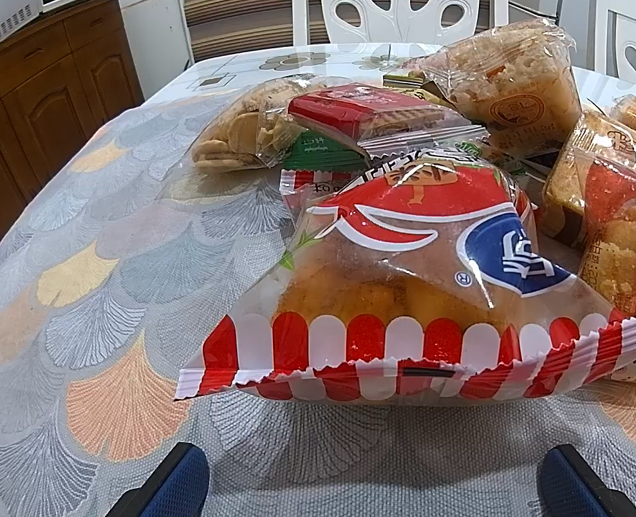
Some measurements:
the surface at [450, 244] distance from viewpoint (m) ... 0.079
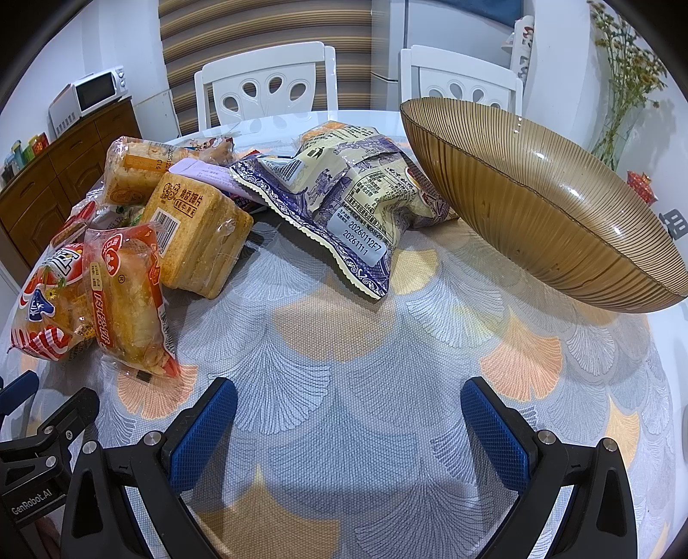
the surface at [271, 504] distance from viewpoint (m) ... 0.078
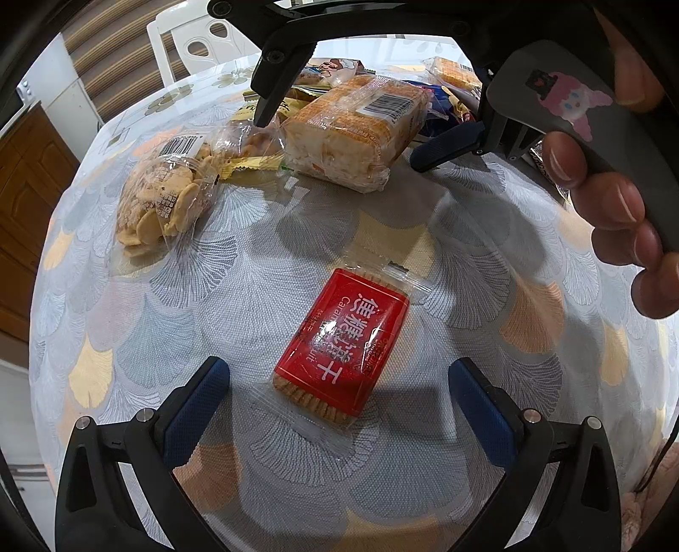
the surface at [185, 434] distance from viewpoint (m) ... 0.064
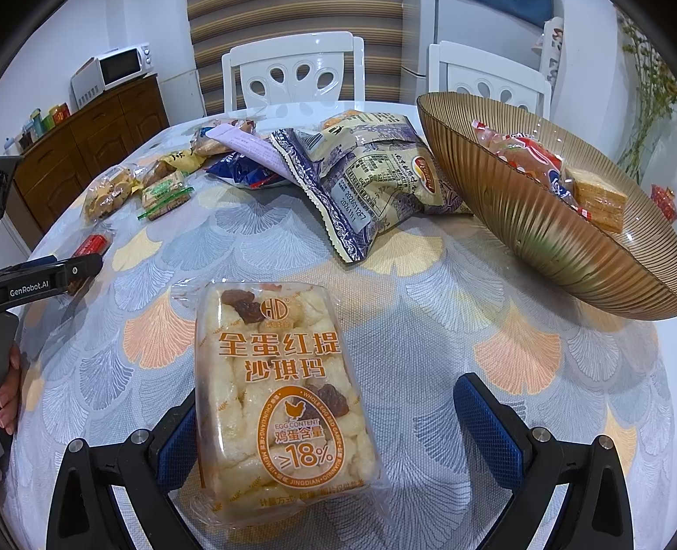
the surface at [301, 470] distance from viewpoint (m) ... 0.058
